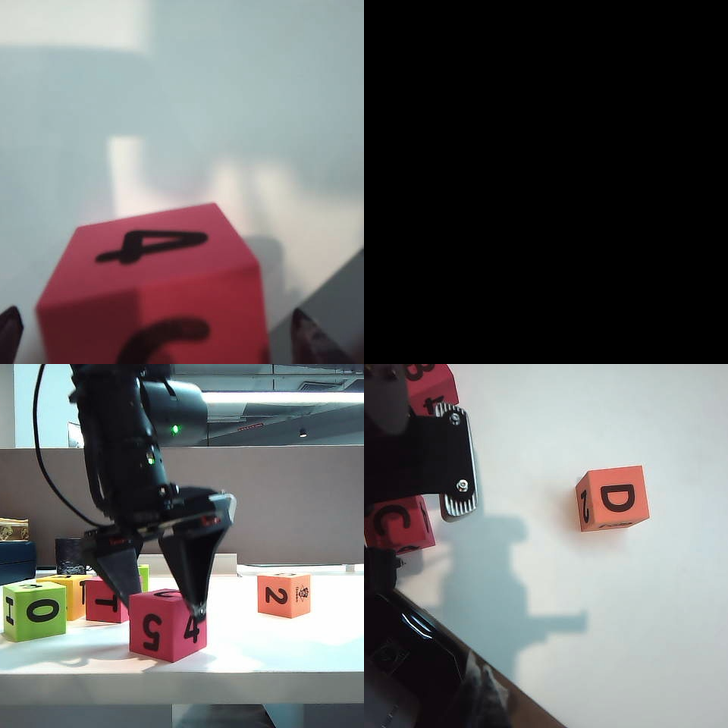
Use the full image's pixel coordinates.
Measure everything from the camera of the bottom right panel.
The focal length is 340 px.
Prompt: What depth does the camera see the red cube at pixel (x=395, y=524) at? Reply in plain English.
Response: The red cube at pixel (x=395, y=524) sits about 12.0 inches away.

Prompt: Align with the red cube at pixel (x=395, y=524): left or right? Reply in plain English.
Response: Left!

